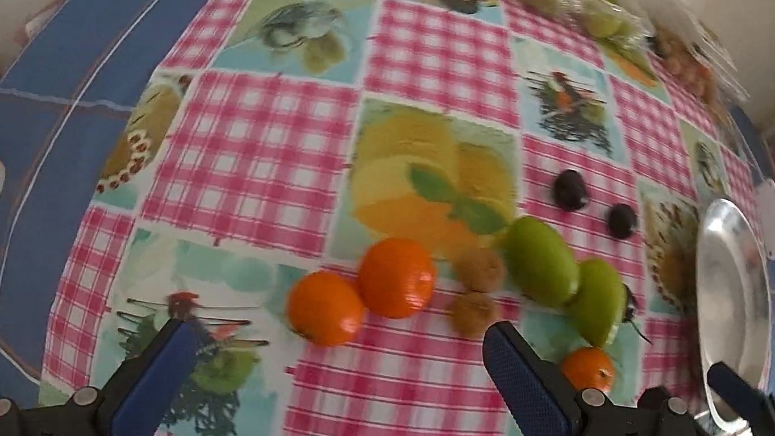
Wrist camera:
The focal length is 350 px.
**Question:** More than 16 mm wide: is that true of the orange near (395, 277)? True or false?
**Answer:** True

**Question:** Need depth of the orange near (395, 277) from the camera. No need to be exact.
**Answer:** 154 mm

